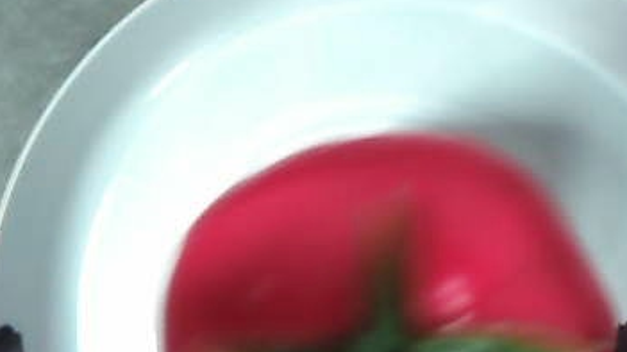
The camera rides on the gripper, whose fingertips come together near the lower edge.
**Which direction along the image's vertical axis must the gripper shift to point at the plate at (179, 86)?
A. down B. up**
B

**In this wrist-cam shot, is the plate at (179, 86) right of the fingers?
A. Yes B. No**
B

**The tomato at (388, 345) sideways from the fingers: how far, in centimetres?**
1.0 cm right

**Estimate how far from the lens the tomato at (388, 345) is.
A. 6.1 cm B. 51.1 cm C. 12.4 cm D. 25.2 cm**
C

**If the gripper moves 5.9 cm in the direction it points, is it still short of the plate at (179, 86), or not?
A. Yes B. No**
A

